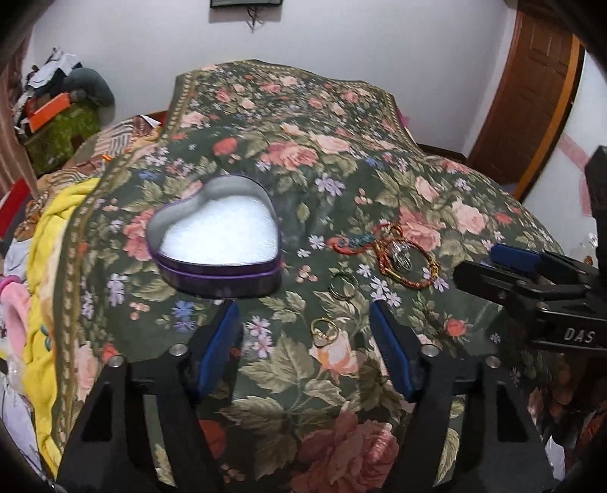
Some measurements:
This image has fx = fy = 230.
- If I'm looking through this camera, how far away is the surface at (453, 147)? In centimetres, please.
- Approximately 179.9 centimetres.
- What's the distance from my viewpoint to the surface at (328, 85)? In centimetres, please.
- Approximately 62.8 centimetres.
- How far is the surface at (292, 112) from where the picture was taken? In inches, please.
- Approximately 19.8 inches.
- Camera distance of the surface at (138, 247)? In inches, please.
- Approximately 6.3 inches.
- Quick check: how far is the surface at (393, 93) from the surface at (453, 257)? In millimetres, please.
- Approximately 1686 millimetres.
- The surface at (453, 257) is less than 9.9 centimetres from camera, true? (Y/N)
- N.
